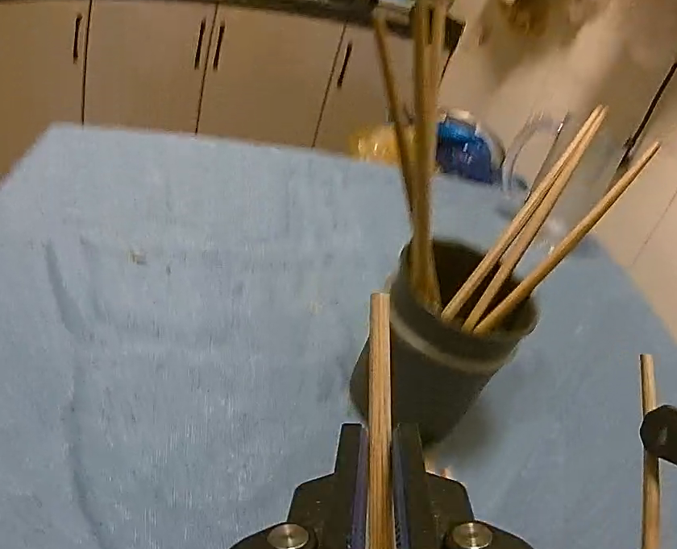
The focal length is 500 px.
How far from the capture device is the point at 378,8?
4.969ft

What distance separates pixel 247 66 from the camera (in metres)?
1.35

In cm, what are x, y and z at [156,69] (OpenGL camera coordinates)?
(-54.1, 60.7, -130.5)

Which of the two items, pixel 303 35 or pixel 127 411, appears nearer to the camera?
pixel 127 411

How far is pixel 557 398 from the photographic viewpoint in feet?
1.21

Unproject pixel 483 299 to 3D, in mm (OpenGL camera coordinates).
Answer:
(84, -14, -278)

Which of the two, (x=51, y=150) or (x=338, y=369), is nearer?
(x=338, y=369)

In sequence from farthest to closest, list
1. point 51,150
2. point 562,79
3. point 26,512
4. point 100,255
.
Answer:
point 562,79 > point 51,150 > point 100,255 > point 26,512

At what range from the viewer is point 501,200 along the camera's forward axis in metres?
0.65

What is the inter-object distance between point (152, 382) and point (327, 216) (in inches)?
10.26

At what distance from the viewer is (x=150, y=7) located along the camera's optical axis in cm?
120.3

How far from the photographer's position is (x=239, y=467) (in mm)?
261

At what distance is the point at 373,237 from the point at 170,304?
0.22 metres

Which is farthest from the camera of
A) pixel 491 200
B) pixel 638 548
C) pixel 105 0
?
pixel 105 0

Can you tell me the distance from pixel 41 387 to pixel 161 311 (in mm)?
105

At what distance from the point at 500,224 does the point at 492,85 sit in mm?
778

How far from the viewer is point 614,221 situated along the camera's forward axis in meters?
0.74

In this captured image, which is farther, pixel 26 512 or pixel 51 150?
pixel 51 150

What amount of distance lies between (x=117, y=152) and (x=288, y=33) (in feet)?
3.29

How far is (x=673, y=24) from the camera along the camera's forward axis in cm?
57.2

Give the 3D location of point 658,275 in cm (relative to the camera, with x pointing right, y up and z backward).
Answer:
(48.2, 0.6, -64.0)

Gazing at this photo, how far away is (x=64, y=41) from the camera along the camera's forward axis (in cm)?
119.4

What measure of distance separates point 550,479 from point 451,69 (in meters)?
1.38
